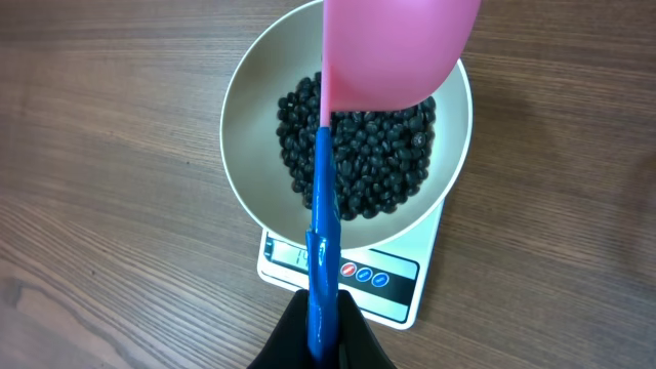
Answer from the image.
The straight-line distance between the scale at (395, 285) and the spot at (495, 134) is 5.9 in.
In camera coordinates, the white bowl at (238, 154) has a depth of 9.8 in.
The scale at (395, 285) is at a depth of 10.8 in.
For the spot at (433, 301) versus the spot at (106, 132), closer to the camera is the spot at (433, 301).
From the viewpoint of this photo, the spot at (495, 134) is 10.8 in away.
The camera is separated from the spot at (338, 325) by 2.8 in.
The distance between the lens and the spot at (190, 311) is 14.5 in.
